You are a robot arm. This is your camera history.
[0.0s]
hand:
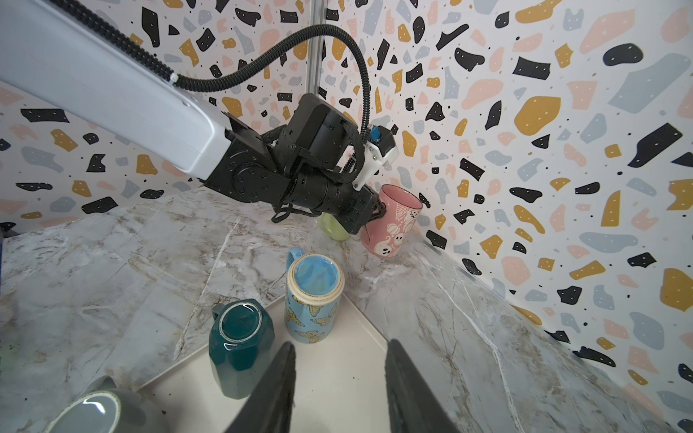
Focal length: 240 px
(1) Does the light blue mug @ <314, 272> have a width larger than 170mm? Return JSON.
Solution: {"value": false}
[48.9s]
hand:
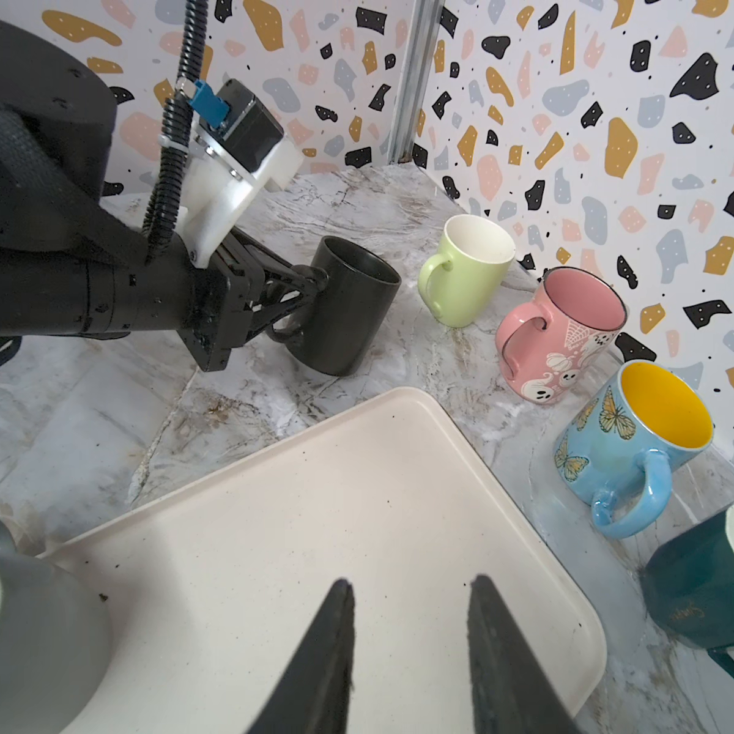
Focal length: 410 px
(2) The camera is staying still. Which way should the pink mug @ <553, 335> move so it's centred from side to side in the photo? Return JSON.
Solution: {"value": "left"}
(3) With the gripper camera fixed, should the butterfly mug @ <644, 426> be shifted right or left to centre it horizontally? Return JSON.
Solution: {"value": "left"}
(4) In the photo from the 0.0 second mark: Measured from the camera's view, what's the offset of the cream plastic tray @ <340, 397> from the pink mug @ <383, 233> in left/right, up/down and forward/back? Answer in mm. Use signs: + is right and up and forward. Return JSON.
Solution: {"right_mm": -82, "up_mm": -208, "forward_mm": -119}
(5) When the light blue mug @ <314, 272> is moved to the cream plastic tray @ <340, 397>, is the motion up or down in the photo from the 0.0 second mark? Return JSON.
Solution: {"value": "down"}
